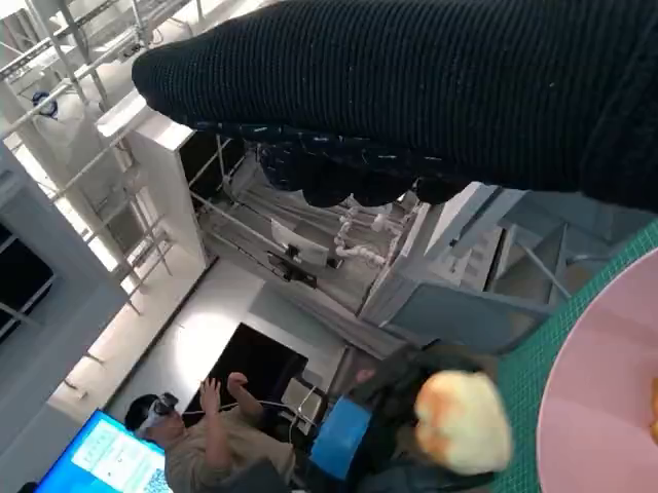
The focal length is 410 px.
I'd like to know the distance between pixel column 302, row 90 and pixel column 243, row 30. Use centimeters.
1.8 centimeters

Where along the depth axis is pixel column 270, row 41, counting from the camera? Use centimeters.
7.7 centimeters

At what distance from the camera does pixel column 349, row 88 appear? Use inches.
2.9 inches

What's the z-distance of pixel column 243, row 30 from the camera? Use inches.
3.1 inches

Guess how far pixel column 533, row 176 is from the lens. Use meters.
0.071 meters

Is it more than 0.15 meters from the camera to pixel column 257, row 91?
No

